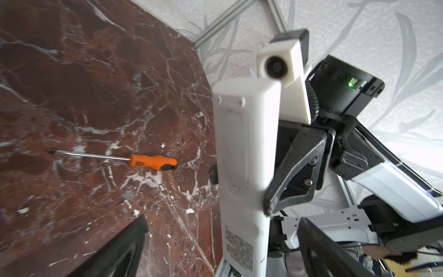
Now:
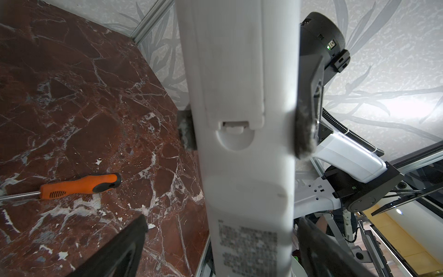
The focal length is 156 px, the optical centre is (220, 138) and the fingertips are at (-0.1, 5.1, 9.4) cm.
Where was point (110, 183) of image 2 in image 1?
[172, 165]
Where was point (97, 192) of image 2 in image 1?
[162, 170]
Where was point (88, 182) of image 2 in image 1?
[159, 160]
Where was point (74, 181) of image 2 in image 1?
[150, 157]
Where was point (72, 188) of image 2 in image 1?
[149, 162]
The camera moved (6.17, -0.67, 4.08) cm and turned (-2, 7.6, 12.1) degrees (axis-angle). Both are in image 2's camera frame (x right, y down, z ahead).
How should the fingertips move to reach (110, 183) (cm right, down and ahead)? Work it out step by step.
Match in image 1: (172, 165)
Lens distortion: small
With the camera's turn undone = (172, 165) rotated by (2, -7.6, -12.1) degrees = (155, 173)
Parallax in x = 155 − 110 = 45 px
Pixels from centre = 155 − 220 = -65 px
Depth = (focal length × move right − pixels from centre × move ahead) ÷ parallax = (156 × 6.17 − (-65) × 4.08) ÷ 45 = (962.52 − (-265.2)) ÷ 45 = 1227.72 ÷ 45 = 27.3 cm
Right of the camera ≈ -19.4 cm
Down from the camera ≈ 7.5 cm
Offset = (right, down, depth) − fingertips = (-19.4, 7.5, 27.3) − (-0.1, 5.1, 9.4) = (-19.3, 2.4, 17.9) cm
Between the fingers? no
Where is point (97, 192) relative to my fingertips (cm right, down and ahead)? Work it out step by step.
Match in image 1: (162, 170)
Lens distortion: small
With the camera's turn undone = (162, 170) rotated by (2, -7.6, -12.1) degrees = (146, 180)
Parallax in x = 146 − 97 = 49 px
Pixels from centre = 146 − 220 = -74 px
Depth = (focal length × move right − pixels from centre × move ahead) ÷ parallax = (156 × 6.17 − (-74) × 4.08) ÷ 49 = (962.52 − (-301.92)) ÷ 49 = 1264.44 ÷ 49 = 25.8 cm
Right of the camera ≈ -20.4 cm
Down from the camera ≈ 8.4 cm
Offset = (right, down, depth) − fingertips = (-20.4, 8.4, 25.8) − (-0.1, 5.1, 9.4) = (-20.3, 3.3, 16.4) cm
Between the fingers? no
